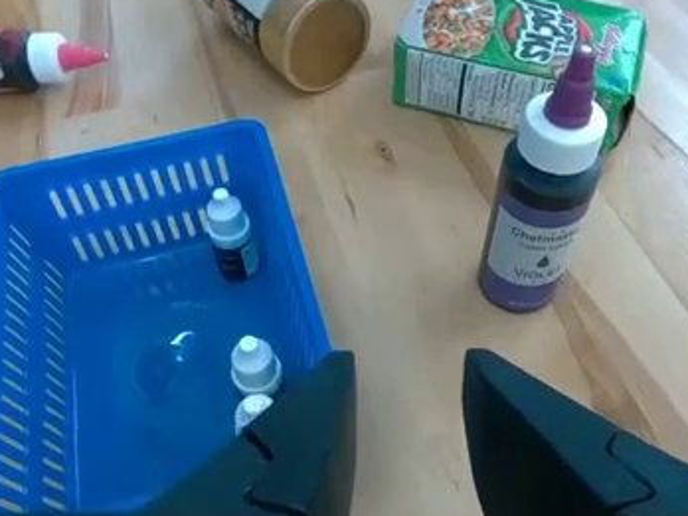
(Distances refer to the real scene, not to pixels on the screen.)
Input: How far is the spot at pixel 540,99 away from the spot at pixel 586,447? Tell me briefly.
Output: I get 17 cm.
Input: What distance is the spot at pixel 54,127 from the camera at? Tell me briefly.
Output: That's 36 cm.
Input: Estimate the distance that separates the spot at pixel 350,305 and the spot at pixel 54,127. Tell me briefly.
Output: Close to 21 cm.
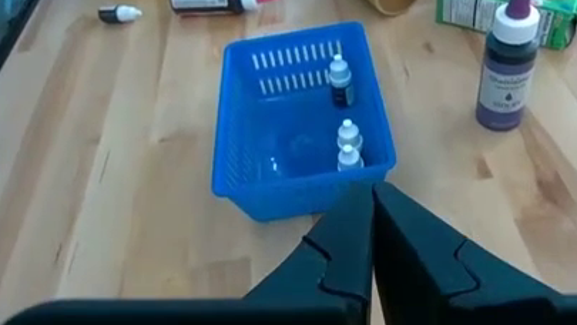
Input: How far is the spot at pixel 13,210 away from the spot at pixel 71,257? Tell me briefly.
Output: I get 8 cm.
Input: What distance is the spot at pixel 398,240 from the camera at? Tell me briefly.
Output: That's 8 cm.
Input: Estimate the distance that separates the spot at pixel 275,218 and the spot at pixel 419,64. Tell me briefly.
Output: Close to 19 cm.
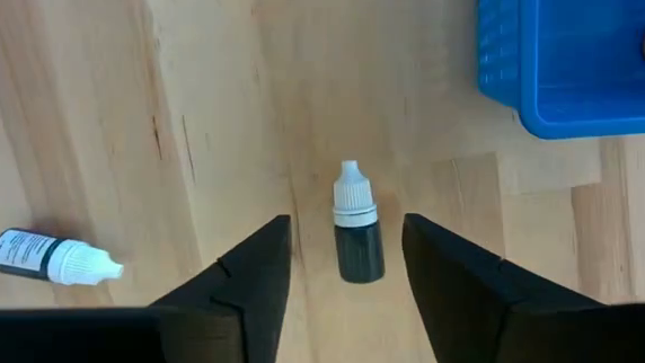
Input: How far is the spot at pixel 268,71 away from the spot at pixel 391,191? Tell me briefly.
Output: I get 7 cm.
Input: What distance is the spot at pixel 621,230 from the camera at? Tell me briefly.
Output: That's 16 cm.
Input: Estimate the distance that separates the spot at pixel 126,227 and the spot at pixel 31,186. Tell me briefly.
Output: Close to 4 cm.
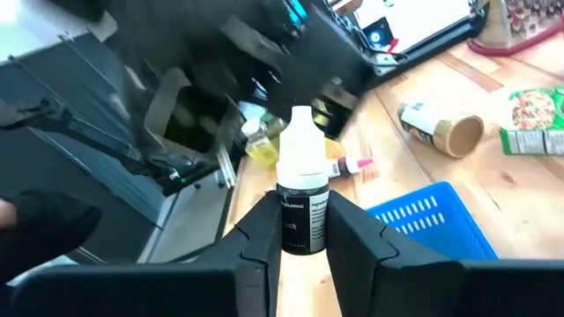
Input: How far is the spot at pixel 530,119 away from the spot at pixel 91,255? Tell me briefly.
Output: I get 255 cm.
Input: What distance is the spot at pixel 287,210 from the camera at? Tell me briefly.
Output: That's 9 cm.
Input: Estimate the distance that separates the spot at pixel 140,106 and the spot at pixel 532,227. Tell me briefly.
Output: Close to 36 cm.
